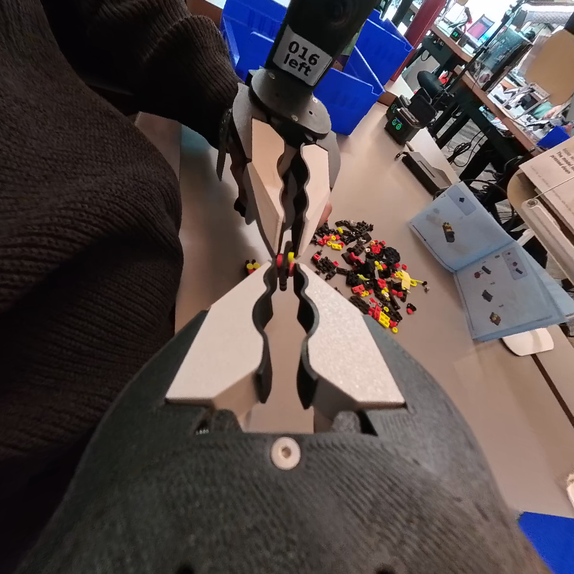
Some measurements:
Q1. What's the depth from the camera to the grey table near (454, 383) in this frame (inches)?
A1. 13.0 inches.

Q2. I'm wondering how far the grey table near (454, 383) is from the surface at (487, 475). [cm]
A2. 35.0 centimeters.

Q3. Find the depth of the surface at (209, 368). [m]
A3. 0.072 meters.

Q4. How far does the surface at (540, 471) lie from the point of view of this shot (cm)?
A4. 31.5 centimeters.

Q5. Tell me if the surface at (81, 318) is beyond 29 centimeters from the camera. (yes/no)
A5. No.

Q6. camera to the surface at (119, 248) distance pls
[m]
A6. 0.166 meters.

